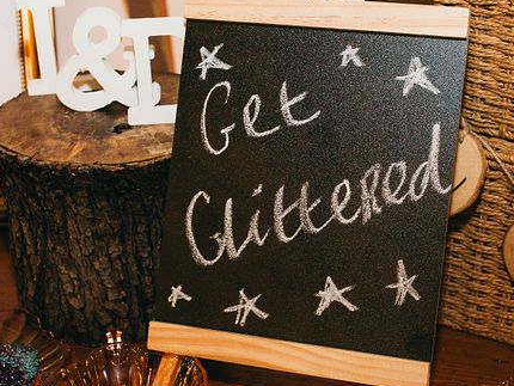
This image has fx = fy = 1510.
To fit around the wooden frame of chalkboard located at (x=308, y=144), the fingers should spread 200 mm.
